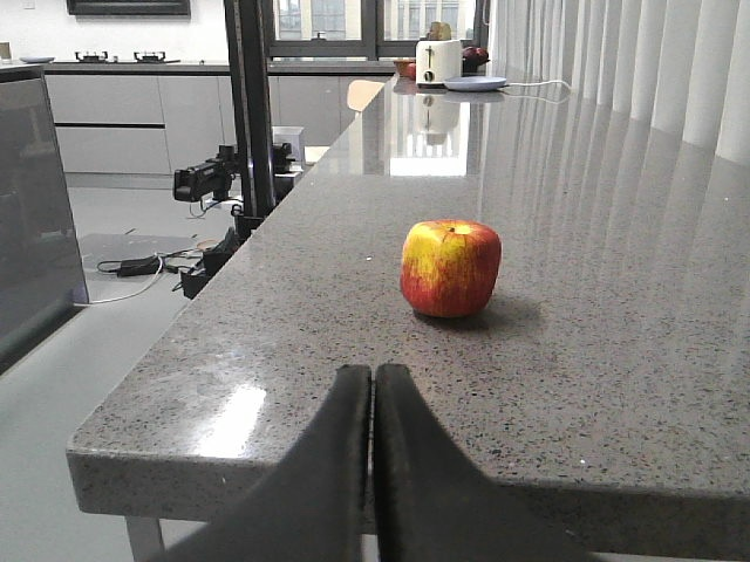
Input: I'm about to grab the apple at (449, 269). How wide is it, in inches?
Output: About 2.7 inches.
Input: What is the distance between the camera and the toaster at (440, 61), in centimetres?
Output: About 221.9 centimetres.
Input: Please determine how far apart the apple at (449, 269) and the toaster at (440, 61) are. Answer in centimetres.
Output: About 200.0 centimetres.
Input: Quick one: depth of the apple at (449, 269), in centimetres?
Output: About 38.6 centimetres.
